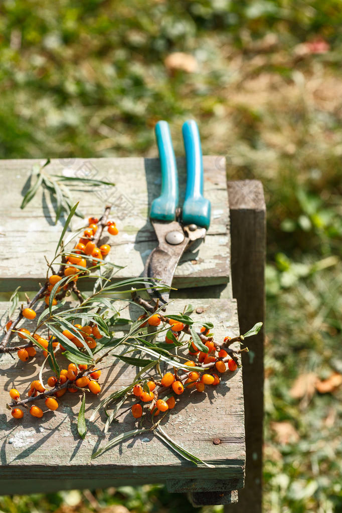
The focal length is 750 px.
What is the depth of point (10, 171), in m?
0.734
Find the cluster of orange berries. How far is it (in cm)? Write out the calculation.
Location: (189, 376)
Edge pixels: (132, 412), (227, 336)
Span in the image = sqrt((227 - 132)^2 + (412 - 336)^2) = 122 px
Physical span: about 9.3 cm
Depth = focal length * physical span / span in the image = 750 * 9.3 / 122 = 57.2 cm
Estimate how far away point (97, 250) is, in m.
0.640
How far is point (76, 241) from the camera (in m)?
0.666
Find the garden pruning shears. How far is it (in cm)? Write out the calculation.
Location: (168, 209)
Edge pixels: (163, 303), (188, 121)
Span in the image = sqrt((188 - 163)^2 + (303 - 121)^2) = 184 px
Physical span: about 16.5 cm
Depth = focal length * physical span / span in the image = 750 * 16.5 / 184 = 67.3 cm
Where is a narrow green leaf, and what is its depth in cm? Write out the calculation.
Location: (179, 448)
Edge pixels: (154, 430), (212, 467)
Span in the image = sqrt((212 - 154)^2 + (467 - 430)^2) = 69 px
Physical span: about 5.1 cm
Depth = focal length * physical span / span in the image = 750 * 5.1 / 69 = 55.4 cm
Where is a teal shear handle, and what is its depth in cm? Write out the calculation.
Location: (194, 179)
Edge pixels: (190, 120), (197, 225)
Span in the image = sqrt((197 - 190)^2 + (225 - 120)^2) = 105 px
Physical span: about 9.9 cm
Depth = focal length * physical span / span in the image = 750 * 9.9 / 105 = 70.7 cm
